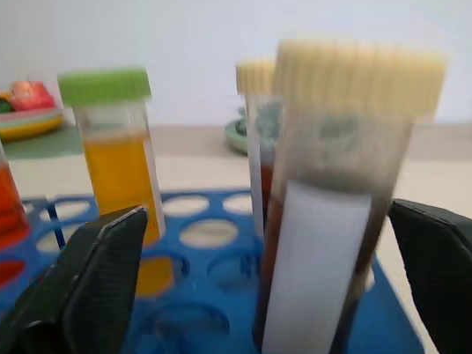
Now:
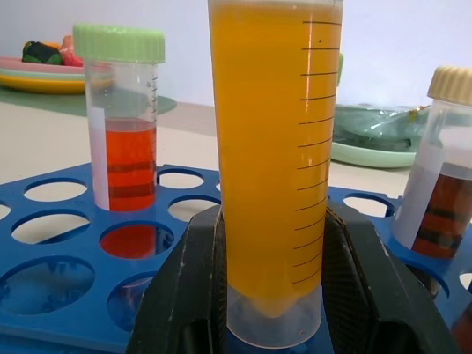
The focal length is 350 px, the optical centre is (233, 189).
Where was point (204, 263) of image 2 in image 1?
on the gripper
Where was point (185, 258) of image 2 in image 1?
on the gripper
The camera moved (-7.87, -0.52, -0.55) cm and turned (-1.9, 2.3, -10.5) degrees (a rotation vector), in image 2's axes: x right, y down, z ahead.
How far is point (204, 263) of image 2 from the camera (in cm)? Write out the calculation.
In image 1: it moves with the camera, so can't triangulate
Depth ≈ 6.8 cm
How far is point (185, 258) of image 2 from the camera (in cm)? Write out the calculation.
In image 1: it moves with the camera, so can't triangulate
Depth ≈ 7.0 cm
